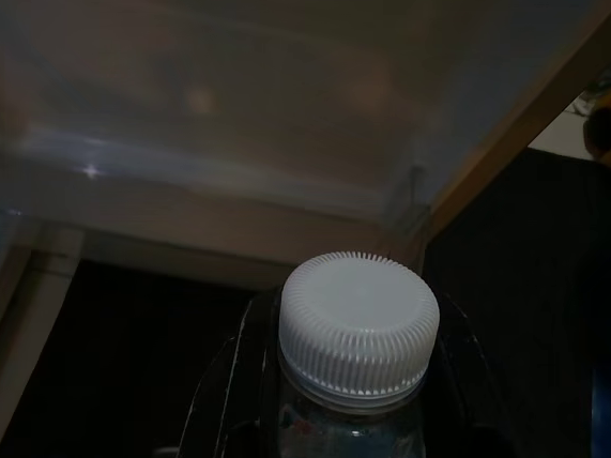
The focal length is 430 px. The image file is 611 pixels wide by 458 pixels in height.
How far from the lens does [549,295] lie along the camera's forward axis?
0.540 metres

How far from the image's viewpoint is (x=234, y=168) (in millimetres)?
321

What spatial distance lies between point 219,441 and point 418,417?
0.115ft

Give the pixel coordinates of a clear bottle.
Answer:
(355, 335)

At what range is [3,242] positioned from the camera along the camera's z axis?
1.373 ft

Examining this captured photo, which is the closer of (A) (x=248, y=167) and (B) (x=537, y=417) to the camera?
(A) (x=248, y=167)

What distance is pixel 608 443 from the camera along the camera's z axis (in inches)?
19.00

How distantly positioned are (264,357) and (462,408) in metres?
0.032

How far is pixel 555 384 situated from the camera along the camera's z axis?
0.501 metres

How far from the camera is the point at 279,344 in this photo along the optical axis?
0.252 feet

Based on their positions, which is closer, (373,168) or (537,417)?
(373,168)

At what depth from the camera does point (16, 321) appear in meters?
0.457

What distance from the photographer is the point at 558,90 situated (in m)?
0.186

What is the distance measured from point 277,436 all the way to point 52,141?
32.5cm

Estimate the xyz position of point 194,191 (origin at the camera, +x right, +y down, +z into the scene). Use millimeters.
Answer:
(-82, -28, 320)

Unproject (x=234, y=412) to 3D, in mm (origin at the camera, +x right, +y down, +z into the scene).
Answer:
(-11, 28, 65)

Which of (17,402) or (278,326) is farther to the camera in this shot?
(17,402)
